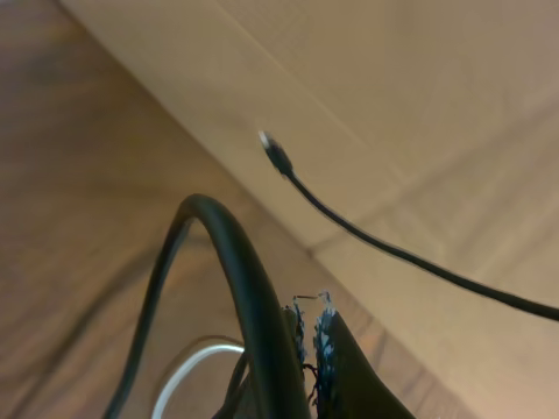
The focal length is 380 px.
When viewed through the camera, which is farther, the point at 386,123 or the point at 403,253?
the point at 403,253

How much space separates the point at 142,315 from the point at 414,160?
27.1 centimetres

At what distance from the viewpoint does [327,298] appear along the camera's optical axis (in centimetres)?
42.7

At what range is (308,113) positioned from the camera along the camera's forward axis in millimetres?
300

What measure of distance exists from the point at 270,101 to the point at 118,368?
0.26m

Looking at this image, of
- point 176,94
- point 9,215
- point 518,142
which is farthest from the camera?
point 176,94

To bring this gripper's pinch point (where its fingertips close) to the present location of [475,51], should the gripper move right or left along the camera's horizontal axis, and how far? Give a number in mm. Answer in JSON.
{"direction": "right", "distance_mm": 98}

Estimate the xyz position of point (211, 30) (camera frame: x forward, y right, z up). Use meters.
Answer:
(0.312, -0.055, 0.146)

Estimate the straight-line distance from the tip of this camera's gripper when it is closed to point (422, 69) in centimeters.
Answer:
18.8

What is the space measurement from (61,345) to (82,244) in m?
0.09

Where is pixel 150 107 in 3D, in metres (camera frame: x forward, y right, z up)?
(0.442, -0.146, 0.116)

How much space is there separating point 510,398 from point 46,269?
45.2 centimetres

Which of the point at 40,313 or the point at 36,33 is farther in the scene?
the point at 36,33

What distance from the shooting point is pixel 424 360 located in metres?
0.41

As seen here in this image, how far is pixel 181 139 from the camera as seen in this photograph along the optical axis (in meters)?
0.44

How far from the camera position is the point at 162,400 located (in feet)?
1.09

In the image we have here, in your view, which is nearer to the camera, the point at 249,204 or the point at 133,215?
the point at 133,215

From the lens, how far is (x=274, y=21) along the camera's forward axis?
0.27 meters

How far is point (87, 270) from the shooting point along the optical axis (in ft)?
1.15

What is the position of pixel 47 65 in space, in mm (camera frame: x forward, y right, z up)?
(414, -245, 152)

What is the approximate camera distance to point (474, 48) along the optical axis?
0.19 m

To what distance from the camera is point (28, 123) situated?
1.255 feet

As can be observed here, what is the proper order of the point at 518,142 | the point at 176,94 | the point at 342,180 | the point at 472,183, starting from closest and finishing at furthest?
the point at 518,142 < the point at 472,183 < the point at 342,180 < the point at 176,94

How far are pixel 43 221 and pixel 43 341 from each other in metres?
0.10

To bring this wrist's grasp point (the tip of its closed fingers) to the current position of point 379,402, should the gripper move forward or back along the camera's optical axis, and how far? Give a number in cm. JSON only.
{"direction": "back", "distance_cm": 3.9}

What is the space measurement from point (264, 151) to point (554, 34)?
24.8 cm

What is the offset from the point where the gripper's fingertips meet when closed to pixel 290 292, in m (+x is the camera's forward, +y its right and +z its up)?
(0.320, 0.006, -0.057)
